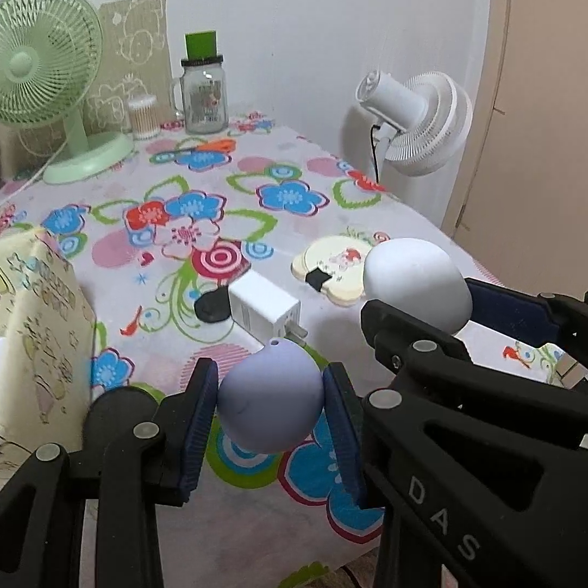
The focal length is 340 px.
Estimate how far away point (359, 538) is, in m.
0.143
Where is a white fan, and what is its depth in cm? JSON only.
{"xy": [427, 109], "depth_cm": 64.0}
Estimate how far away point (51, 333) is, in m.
0.166
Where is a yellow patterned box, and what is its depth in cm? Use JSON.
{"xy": [47, 404], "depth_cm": 13.8}
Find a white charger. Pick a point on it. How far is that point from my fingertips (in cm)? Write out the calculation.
Where the fingertips would meet: pixel (265, 369), depth ≈ 13.1 cm
White charger: pixel (264, 310), depth ≈ 21.7 cm
Ahead = object depth - fingertip depth = 21.7 - 13.1 = 8.6 cm
Right of the fingertips ≈ -0.1 cm
Down from the fingertips ≈ -1.7 cm
Distance = √(ahead² + right² + down²) = √(8.6² + (-0.1)² + (-1.7)²) = 8.8 cm
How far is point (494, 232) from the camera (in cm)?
108.5
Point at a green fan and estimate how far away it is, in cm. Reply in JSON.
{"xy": [35, 48], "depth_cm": 26.5}
